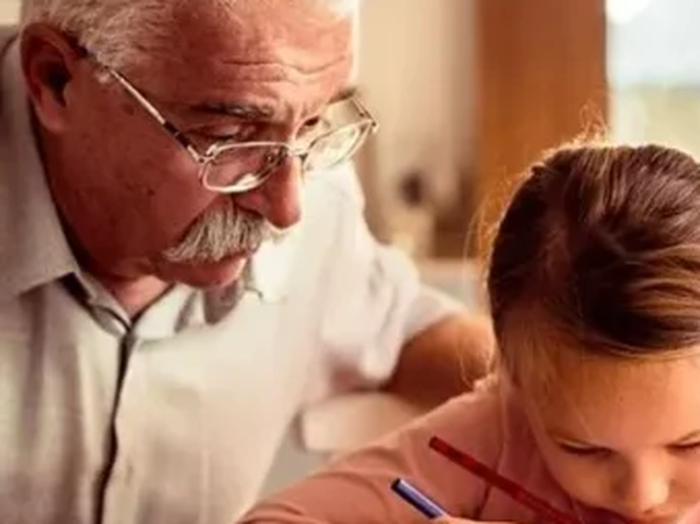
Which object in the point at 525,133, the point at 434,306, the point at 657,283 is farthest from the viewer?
the point at 525,133

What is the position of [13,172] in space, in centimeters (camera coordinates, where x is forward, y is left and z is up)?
(160, 29, 8)

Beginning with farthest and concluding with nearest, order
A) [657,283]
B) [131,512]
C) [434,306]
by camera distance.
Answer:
[434,306], [131,512], [657,283]

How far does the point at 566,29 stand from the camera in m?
3.29

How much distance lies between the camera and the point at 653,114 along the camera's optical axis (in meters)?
6.59

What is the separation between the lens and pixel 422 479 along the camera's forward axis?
1.49 metres

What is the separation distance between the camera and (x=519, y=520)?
149cm

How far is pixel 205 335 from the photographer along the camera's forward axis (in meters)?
1.75

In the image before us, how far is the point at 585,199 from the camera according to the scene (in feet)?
4.64

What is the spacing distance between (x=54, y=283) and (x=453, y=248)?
13.3 ft

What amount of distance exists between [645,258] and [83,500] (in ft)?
1.98

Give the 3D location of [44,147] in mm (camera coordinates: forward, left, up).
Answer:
(1636, 266, 100)

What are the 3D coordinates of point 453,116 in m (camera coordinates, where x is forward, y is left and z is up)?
(5.78, -0.31, 0.44)

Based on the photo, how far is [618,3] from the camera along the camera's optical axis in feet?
21.1

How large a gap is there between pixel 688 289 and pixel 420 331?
69cm

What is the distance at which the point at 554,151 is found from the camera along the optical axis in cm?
152

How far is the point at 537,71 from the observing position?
332cm

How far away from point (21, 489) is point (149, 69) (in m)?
0.42

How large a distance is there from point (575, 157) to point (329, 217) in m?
0.51

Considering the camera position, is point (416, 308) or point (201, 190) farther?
point (416, 308)

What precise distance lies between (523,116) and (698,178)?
1.91m

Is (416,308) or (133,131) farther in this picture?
(416,308)
